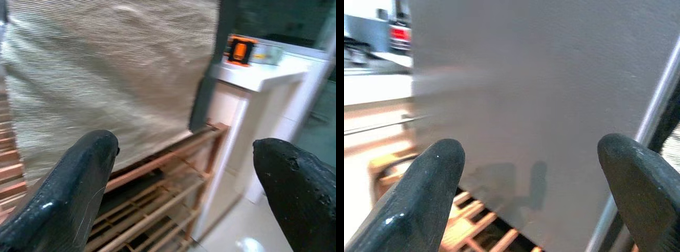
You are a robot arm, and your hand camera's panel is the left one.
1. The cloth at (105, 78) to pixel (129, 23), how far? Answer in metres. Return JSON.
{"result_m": 0.071}
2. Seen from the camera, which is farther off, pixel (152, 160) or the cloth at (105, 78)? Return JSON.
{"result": "pixel (152, 160)"}
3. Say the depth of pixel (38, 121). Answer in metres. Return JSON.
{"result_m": 0.229}
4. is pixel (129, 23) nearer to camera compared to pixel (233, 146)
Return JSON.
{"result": true}
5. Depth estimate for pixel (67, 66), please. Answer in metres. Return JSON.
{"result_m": 0.224}
